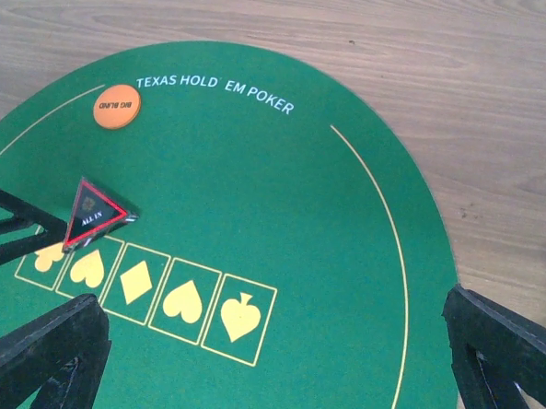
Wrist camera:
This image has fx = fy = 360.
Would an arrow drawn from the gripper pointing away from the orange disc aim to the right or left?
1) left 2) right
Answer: 2
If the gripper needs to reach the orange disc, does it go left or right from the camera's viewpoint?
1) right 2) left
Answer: 2
